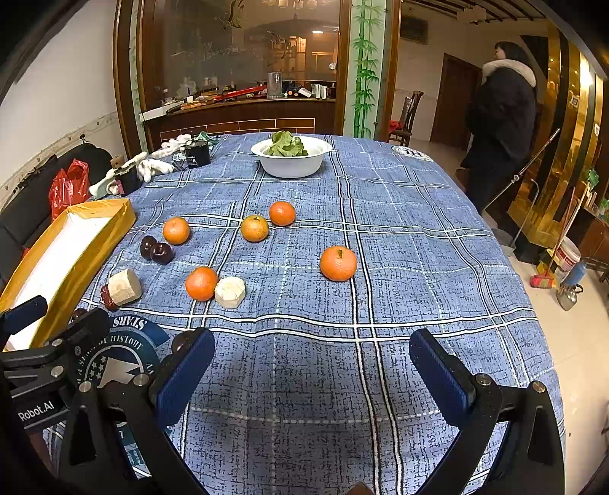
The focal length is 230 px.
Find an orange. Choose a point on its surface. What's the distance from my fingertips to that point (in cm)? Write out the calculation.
Where the fingertips would meet: at (312, 326), depth ≈ 12.9 cm
Orange: at (339, 262), depth ≈ 21.9 cm
Forward = object depth - fingertip depth = 21.9 - 12.9 = 9.0 cm
Right of the fingertips ≈ 2.5 cm
Down from the fingertips ≈ -3.7 cm
Straight-line distance = √(forward² + right² + down²) = √(9.0² + 2.5² + (-3.7)²) = 10.0 cm
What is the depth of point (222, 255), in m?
0.26
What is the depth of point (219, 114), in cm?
100.5
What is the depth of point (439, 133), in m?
3.58
